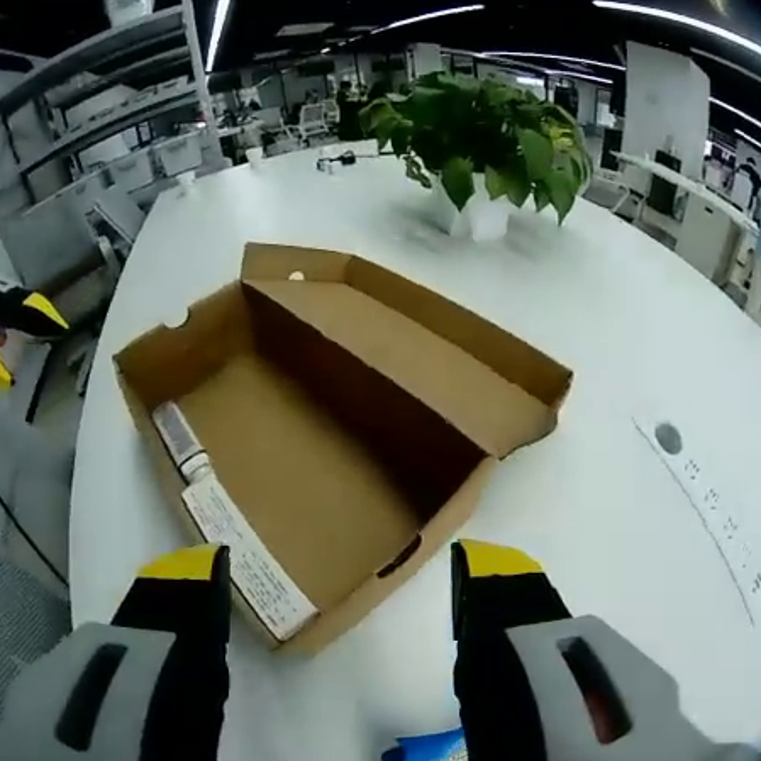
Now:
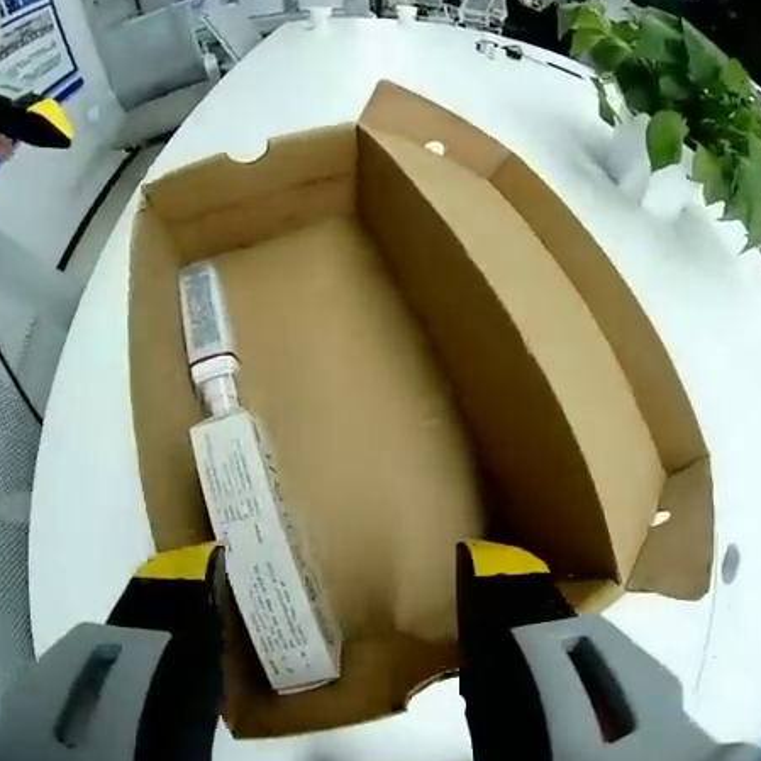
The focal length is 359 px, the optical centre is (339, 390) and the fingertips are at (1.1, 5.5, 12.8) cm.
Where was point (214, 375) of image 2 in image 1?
[197, 466]
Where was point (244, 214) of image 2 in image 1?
[185, 364]
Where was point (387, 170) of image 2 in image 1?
[269, 307]
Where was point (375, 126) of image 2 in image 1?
[252, 278]
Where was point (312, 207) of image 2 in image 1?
[228, 348]
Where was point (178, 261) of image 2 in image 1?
[147, 407]
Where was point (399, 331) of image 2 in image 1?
[316, 415]
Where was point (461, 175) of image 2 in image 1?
[323, 288]
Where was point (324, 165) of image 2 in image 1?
[228, 315]
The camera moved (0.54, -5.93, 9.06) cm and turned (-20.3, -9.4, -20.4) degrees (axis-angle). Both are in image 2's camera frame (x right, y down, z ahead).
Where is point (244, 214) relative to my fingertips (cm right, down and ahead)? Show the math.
Match in image 1: (185, 364)
Lens distortion: too large to triangulate
Depth ≈ 23.1 cm
Right of the camera ≈ -6.8 cm
Down from the camera ≈ -12.7 cm
Offset = (right, down, depth) - fingertips = (-6.8, -12.7, 23.1) - (1.1, 5.5, 12.8) = (-7.9, -18.2, 10.3) cm
If I closed now, would that point be between the fingertips? no
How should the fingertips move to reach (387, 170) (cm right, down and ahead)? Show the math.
Match in image 1: (269, 307)
Lens distortion: too large to triangulate
Depth ≈ 18.5 cm
Right of the camera ≈ 2.9 cm
Down from the camera ≈ -13.2 cm
Offset = (right, down, depth) - fingertips = (2.9, -13.2, 18.5) - (1.1, 5.5, 12.8) = (1.8, -18.7, 5.7) cm
If I closed now, would that point be between the fingertips? no
